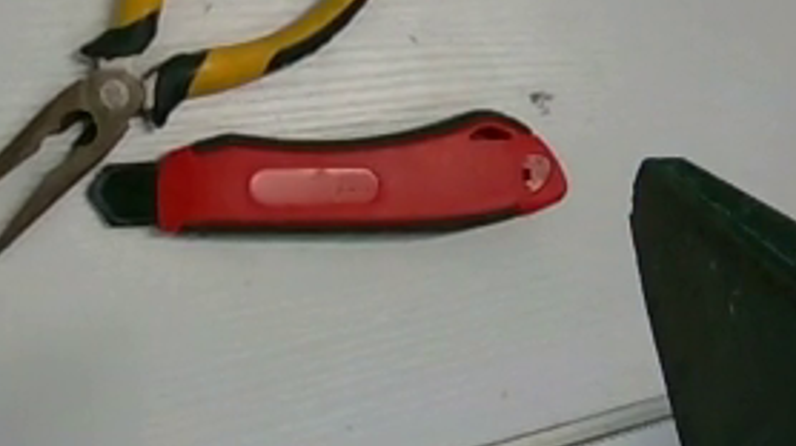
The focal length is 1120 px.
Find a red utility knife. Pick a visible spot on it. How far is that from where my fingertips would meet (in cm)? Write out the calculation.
Where the fingertips would meet: at (295, 181), depth ≈ 14.9 cm
Red utility knife: at (333, 181), depth ≈ 35.8 cm
Ahead = object depth - fingertip depth = 35.8 - 14.9 = 20.9 cm
Right of the fingertips ≈ 0.4 cm
Down from the fingertips ≈ 2.3 cm
Straight-line distance = √(ahead² + right² + down²) = √(20.9² + 0.4² + 2.3²) = 21.0 cm
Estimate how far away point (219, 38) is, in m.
0.373
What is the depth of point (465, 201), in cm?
37.3
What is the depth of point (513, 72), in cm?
41.1
